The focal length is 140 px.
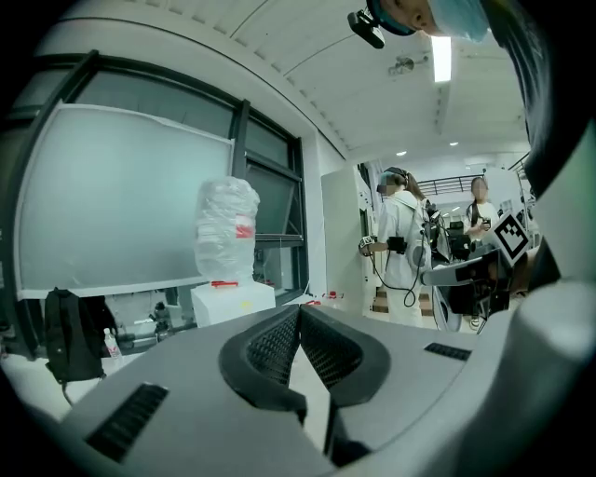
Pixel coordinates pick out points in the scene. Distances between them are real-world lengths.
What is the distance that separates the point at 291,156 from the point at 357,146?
1752 millimetres

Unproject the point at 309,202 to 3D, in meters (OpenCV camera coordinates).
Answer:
(0.150, -0.475, 1.903)

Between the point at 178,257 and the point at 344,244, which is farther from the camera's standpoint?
the point at 344,244

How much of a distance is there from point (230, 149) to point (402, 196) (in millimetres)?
1578

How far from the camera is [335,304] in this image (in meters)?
1.404

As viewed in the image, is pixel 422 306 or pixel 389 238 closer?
pixel 389 238

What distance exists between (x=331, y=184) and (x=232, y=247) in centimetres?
152.1

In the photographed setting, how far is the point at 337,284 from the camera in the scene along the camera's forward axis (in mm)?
1607

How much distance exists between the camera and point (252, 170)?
1.438 m

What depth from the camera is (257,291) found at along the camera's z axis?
0.594 meters

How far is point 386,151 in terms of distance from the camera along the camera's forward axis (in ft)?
8.088

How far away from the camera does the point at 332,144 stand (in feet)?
7.785

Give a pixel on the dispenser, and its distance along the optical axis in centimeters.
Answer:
(234, 301), 49.7 centimeters

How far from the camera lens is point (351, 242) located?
152.0 centimetres

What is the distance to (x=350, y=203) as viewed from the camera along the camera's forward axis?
1.539 metres

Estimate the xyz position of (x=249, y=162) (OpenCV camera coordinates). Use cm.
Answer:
(-50.5, -76.2, 129.9)

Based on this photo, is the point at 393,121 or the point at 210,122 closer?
the point at 210,122

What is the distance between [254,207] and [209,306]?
0.469 m
